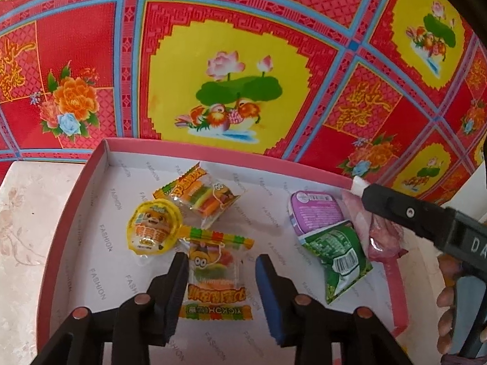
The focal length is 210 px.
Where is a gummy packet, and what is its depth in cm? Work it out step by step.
Position in the image: (195, 190)
Opposite edges: (176, 179), (219, 215)
Size in pixels = sqrt((219 - 176)^2 + (215 - 179)^2) = 56 px
Real size: about 4.2 cm
Depth = focal length * real size / size in pixels = 210 * 4.2 / 56 = 15.8 cm
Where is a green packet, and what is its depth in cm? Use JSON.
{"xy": [336, 245], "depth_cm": 14.0}
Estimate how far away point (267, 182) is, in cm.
20.3
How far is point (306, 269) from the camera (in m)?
0.16
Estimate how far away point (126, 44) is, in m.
0.10
